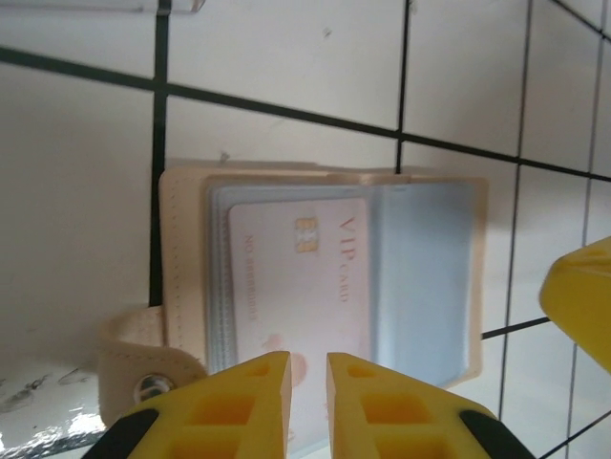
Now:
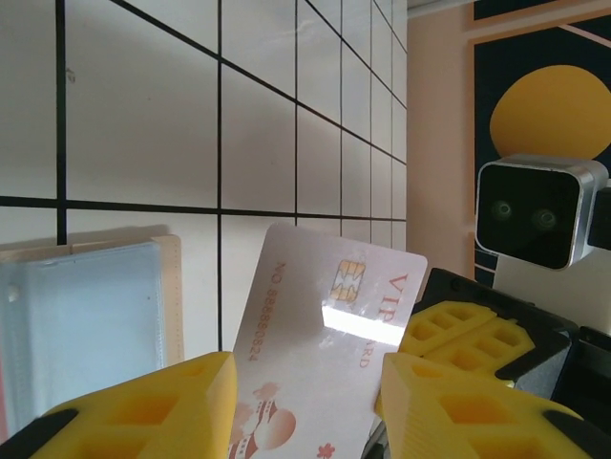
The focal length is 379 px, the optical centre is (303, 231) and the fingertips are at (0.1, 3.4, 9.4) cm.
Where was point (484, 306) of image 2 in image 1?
out of view
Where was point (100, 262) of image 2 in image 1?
[432, 195]
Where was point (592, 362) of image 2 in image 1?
out of view
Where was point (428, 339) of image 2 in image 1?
out of view
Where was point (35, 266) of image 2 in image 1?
[389, 189]
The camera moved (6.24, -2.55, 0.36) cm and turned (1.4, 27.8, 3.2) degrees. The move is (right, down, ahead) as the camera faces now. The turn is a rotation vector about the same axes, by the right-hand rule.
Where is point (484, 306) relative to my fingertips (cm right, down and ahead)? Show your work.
Same point in image 1: out of view, so can't triangulate
Estimated depth ~ 15.6 cm
Right of the camera = (x - centre x) * depth / focal length = (484 - 303) * 15.6 / 379 = 7.5 cm
Down from the camera = (y - centre y) * depth / focal length = (306 - 231) * 15.6 / 379 = 3.1 cm
Offset = (right, down, depth) - fingertips = (7.5, 3.1, 15.6) - (0.1, 3.4, 9.4) = (7.4, -0.3, 6.2) cm
Between the fingers? no
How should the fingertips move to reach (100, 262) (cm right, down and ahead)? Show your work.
Same point in image 1: (432, 195)
Lens distortion: small
Without the rotation = (432, 195) rotated by (-1.4, -27.8, -3.2) degrees = (241, 204)
Disparity in x = 241 - 100 = 141 px
Pixels from centre = 241 - 303 = -62 px
Depth = (focal length * move right - pixels from centre * move ahead) / disparity = (379 * 6.24 - (-62) * 0.36) / 141 = (2364.96 - (-22.32)) / 141 = 2387.28 / 141 = 16.9 cm
Right of the camera = (x - centre x) * depth / focal length = (100 - 303) * 16.9 / 379 = -9.1 cm
Down from the camera = (y - centre y) * depth / focal length = (262 - 231) * 16.9 / 379 = 1.4 cm
Offset = (right, down, depth) - fingertips = (-9.1, 1.4, 16.9) - (0.1, 3.4, 9.4) = (-9.2, -2.0, 7.5) cm
Between the fingers? no
